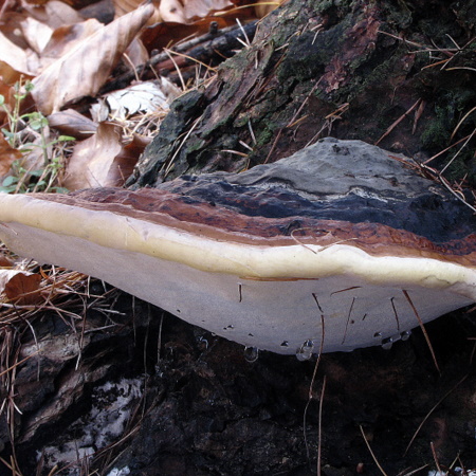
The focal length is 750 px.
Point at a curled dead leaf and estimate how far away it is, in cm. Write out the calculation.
Pixel: (103, 159)
Edges: (63, 182), (141, 138)
Size in the image = sqrt((141 - 63)**2 + (182 - 138)**2) = 90 px
True size ~ 4.1 cm
Distance from the camera = focal length * true size / size in the image = 750 * 4.1 / 90 = 34.2 cm
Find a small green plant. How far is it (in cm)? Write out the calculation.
Pixel: (31, 144)
Edges: (16, 84), (43, 190)
Size in the image = sqrt((43 - 16)**2 + (190 - 84)**2) = 109 px
True size ~ 5.5 cm
Distance from the camera = focal length * true size / size in the image = 750 * 5.5 / 109 = 37.8 cm
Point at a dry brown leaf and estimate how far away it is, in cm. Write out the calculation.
Pixel: (88, 62)
Edges: (37, 106), (152, 6)
Size in the image = sqrt((152 - 37)**2 + (106 - 6)**2) = 152 px
True size ~ 8.3 cm
Distance from the camera = focal length * true size / size in the image = 750 * 8.3 / 152 = 41.0 cm
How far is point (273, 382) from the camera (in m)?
0.23
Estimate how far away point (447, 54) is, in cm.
25.2
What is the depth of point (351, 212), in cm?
19.6
